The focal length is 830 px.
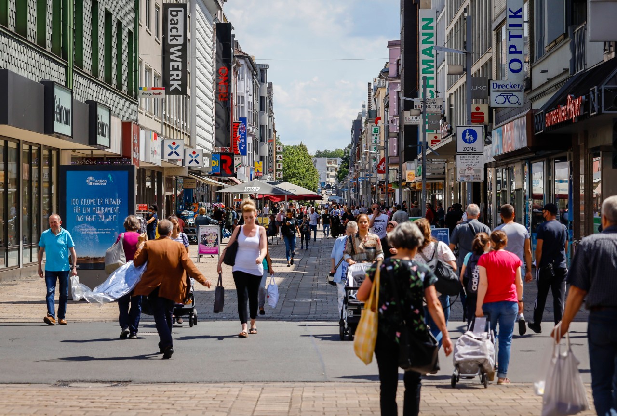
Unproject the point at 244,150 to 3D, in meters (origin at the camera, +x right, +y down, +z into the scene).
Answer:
(-6.06, -5.42, 78.44)

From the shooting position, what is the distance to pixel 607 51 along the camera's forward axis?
1733 cm

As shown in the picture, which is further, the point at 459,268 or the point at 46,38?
the point at 46,38

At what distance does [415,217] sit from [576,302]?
1929cm

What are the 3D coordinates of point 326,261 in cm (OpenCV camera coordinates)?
(56, 171, 2633)

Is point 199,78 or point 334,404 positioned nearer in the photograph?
point 334,404

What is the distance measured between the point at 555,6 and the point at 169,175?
24607mm

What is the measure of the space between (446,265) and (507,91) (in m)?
17.5

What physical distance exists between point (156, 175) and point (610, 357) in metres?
35.4

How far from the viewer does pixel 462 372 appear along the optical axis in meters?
7.73

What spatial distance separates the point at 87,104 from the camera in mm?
22875

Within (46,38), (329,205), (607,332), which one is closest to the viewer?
(607,332)

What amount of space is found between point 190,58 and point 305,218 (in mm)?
22195

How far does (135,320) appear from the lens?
436 inches

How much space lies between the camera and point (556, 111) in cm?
1728

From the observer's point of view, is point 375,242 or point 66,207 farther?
point 66,207

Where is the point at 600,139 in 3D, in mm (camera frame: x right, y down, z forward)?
(6357, -1494, 17984)

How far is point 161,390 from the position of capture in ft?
25.2

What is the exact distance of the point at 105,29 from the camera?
27.7m

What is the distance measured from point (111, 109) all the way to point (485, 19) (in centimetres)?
1651

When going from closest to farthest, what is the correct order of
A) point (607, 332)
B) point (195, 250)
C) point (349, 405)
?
1. point (607, 332)
2. point (349, 405)
3. point (195, 250)

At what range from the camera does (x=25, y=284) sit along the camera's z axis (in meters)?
18.3

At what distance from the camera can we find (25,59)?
1869cm
